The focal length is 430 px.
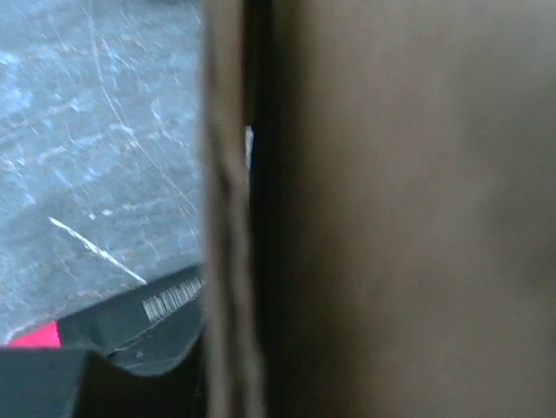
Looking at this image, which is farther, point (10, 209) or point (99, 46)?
point (99, 46)

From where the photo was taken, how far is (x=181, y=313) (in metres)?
0.10

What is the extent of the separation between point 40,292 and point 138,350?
0.14 m

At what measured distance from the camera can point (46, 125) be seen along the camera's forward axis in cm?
21.5

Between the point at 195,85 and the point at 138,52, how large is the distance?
0.04 m

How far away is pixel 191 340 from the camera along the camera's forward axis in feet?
0.28

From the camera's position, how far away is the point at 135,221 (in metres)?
0.20

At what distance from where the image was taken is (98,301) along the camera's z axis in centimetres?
18.9

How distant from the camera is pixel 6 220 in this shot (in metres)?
0.20

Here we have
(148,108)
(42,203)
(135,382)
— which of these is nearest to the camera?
(135,382)

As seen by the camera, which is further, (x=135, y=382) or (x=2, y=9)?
(x=2, y=9)

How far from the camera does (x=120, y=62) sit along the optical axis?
9.07 inches

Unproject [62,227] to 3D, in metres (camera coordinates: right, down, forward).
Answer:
(-0.101, 0.009, 0.199)

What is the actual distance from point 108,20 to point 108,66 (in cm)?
3.1

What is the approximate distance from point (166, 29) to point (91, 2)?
1.82 inches

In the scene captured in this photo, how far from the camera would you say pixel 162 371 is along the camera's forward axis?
0.06 m

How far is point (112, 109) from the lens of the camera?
221mm

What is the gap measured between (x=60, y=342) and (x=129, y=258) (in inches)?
1.81

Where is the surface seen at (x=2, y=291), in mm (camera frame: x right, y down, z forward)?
(-123, 37, 187)

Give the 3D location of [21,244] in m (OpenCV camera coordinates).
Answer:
(-0.119, 0.016, 0.194)

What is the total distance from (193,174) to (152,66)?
6.7 centimetres

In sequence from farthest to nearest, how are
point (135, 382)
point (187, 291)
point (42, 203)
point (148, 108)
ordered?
point (148, 108) > point (42, 203) > point (187, 291) > point (135, 382)

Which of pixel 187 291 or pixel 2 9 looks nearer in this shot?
pixel 187 291
